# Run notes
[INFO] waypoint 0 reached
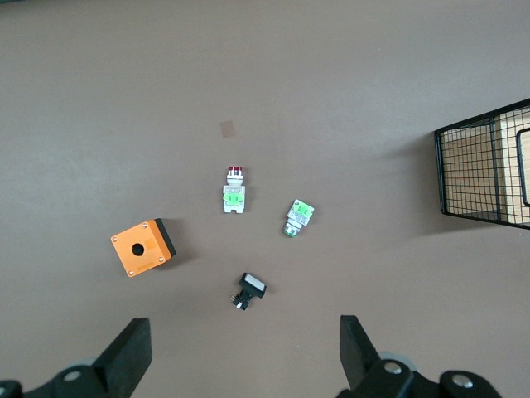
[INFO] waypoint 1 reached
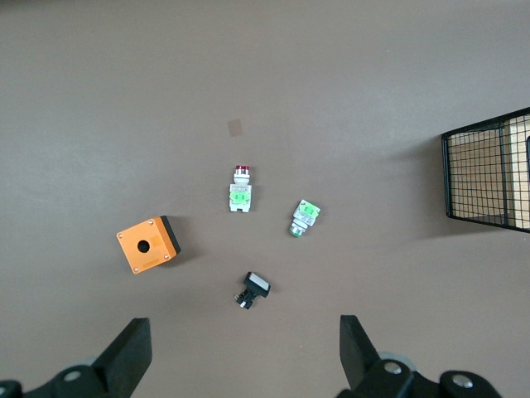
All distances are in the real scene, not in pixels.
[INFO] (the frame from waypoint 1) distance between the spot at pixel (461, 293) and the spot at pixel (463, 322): 2.3 inches.
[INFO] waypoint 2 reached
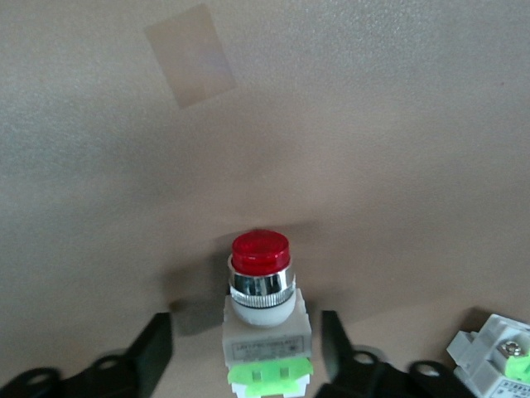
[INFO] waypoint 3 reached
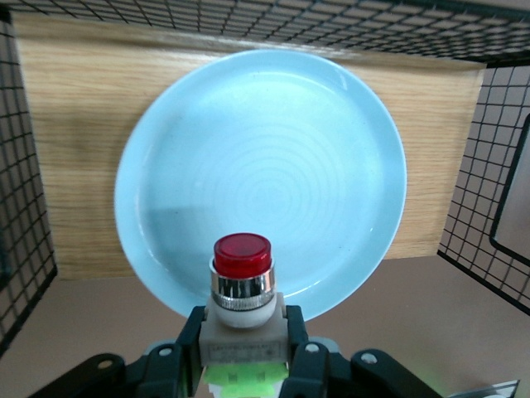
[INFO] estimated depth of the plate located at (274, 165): 8.5 inches.
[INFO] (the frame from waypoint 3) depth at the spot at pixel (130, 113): 7.2 inches.
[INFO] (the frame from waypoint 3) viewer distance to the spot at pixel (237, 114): 7.7 inches.
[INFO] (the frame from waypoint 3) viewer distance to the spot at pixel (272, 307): 5.4 inches.
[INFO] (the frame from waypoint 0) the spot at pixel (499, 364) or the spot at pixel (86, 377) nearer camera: The spot at pixel (86, 377).
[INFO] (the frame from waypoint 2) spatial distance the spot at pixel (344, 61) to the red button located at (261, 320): 4.3 inches.
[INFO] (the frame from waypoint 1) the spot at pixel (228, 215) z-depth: 23.8 inches.
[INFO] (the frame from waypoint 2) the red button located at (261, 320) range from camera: 5.2 inches.
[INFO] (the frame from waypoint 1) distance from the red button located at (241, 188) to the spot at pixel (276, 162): 3.3 inches.
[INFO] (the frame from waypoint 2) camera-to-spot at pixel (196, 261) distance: 5.8 inches.
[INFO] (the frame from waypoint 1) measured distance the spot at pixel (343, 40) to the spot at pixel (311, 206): 12.1 inches.
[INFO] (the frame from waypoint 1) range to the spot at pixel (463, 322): 24.0 inches.
